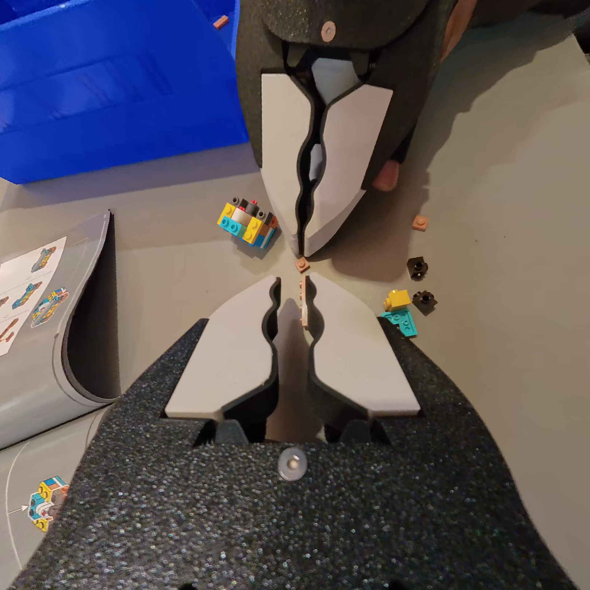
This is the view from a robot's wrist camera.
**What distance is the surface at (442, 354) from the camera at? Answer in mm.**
approximately 138 mm

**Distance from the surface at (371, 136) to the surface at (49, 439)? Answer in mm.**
approximately 252 mm

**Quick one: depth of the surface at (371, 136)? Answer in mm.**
approximately 115 mm

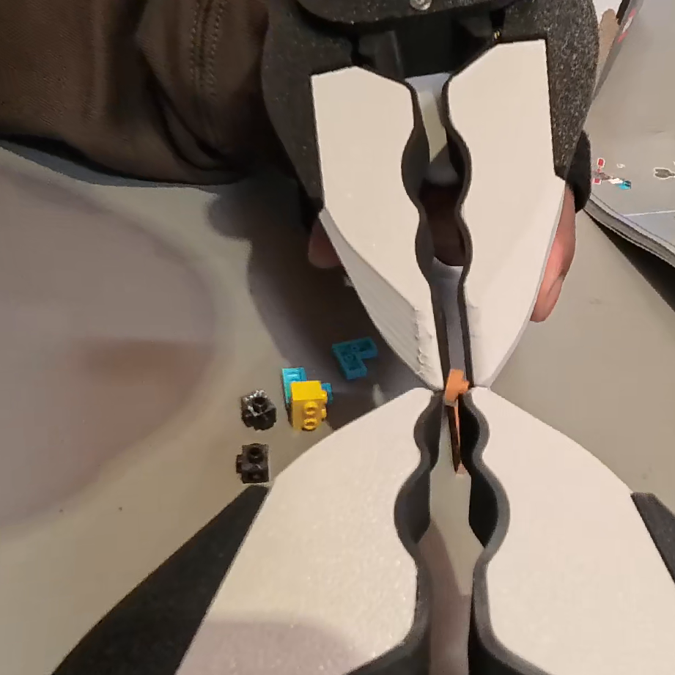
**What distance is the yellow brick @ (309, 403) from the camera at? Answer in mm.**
approximately 199 mm

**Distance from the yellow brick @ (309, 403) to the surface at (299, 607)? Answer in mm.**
approximately 126 mm

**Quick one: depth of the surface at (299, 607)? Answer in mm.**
approximately 73 mm

